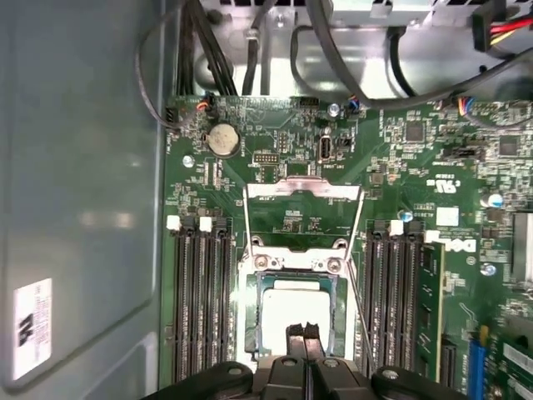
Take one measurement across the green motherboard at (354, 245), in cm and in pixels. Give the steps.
True size ≈ 22.4 cm
Edges: (164, 239), (512, 251)
Size in pixels = sqrt((512 - 164)^2 + (251 - 239)^2) = 348 px
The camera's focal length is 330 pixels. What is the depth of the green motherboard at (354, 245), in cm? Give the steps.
Distance from the camera = focal length * true size / size in pixels = 330 * 22.4 / 348 = 21.2 cm
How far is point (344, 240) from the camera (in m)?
0.21
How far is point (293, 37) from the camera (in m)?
0.23
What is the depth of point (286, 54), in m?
0.23
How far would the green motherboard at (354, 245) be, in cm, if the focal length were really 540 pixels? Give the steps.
Distance from the camera = focal length * true size / size in pixels = 540 * 22.4 / 348 = 34.8 cm
